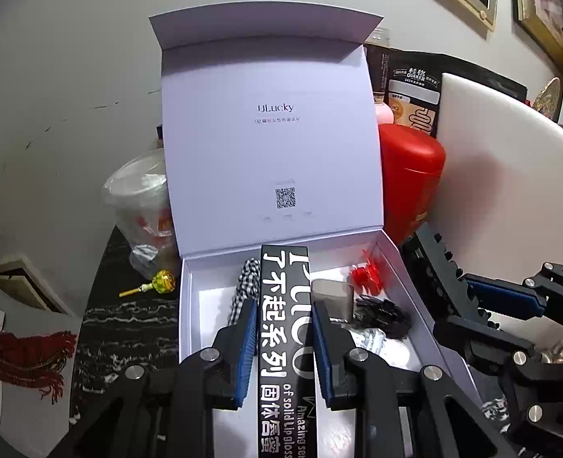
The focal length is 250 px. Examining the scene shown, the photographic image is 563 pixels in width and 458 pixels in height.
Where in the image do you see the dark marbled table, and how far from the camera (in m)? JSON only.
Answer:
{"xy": [128, 334], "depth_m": 0.226}

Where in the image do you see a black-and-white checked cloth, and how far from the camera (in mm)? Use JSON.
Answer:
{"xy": [248, 281], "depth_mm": 224}

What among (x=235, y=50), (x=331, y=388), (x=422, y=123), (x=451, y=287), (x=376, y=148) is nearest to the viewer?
(x=331, y=388)

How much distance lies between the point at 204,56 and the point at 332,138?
16.0cm

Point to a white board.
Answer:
(506, 179)

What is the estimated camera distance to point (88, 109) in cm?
30.5

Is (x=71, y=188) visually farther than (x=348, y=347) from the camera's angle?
Yes

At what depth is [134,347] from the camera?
21.5cm

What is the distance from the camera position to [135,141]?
0.37 m

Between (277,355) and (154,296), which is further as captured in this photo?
(154,296)

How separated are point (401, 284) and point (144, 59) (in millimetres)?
482

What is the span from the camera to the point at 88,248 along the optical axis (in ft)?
1.56

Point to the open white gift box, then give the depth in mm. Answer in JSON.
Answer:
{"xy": [189, 293], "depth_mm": 229}

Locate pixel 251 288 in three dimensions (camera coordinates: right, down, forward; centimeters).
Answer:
(-2.7, 5.3, 22.1)

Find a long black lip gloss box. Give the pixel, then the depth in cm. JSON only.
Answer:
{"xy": [287, 358], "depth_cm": 10.0}

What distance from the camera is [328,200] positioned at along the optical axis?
0.25m

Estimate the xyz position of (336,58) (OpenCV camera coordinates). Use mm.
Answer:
(60, -189, 225)

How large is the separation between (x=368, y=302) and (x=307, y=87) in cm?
22.7

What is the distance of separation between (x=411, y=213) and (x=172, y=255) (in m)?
0.29

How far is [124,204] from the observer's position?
212 millimetres

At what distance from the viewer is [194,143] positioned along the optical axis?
0.22 metres

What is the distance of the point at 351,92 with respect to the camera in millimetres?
235

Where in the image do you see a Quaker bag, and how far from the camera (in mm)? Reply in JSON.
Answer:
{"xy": [417, 89], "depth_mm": 288}
